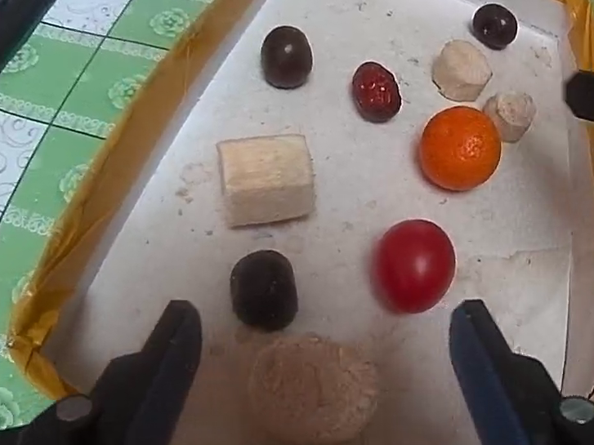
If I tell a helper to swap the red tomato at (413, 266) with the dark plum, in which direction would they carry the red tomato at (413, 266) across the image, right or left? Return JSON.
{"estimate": "left"}
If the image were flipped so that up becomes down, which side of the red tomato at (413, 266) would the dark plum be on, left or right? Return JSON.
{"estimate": "left"}
